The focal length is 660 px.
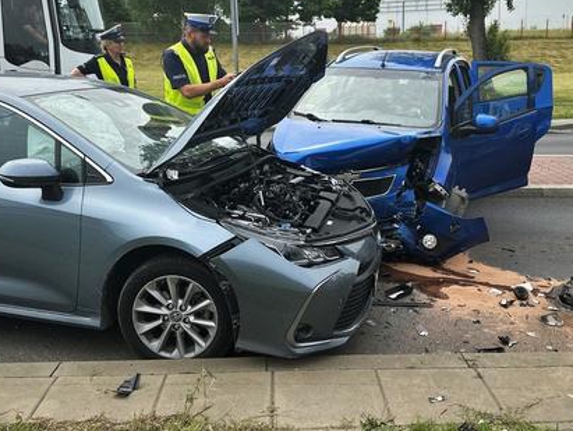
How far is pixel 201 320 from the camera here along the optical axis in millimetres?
3616

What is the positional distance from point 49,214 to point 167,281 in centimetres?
76

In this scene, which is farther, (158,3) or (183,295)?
(158,3)

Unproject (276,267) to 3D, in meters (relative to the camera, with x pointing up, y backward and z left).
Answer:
(-0.26, -3.37, 0.05)

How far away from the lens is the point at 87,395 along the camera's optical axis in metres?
3.18

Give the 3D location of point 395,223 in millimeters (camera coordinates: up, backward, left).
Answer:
(-62, -4913, -815)

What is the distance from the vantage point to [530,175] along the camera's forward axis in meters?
8.68

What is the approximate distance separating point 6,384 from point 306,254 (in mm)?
1550

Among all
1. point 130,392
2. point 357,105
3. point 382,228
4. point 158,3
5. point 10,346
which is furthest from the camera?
point 158,3

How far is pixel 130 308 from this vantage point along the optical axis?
3686mm

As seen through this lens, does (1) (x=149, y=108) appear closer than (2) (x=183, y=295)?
No

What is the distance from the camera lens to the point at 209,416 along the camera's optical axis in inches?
117

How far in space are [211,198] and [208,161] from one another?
457mm

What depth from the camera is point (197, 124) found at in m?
3.82

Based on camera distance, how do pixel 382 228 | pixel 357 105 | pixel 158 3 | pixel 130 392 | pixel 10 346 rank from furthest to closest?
pixel 158 3, pixel 357 105, pixel 382 228, pixel 10 346, pixel 130 392

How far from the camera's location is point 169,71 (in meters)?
6.19

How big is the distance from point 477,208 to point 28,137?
16.6 feet

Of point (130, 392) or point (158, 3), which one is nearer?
point (130, 392)

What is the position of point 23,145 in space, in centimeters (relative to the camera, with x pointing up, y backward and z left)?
(41, -394, 153)

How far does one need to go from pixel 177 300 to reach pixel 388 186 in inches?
80.8

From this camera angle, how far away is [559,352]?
366 cm

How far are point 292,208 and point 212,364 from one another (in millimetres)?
1044

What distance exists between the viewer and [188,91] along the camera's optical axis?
6.11 m
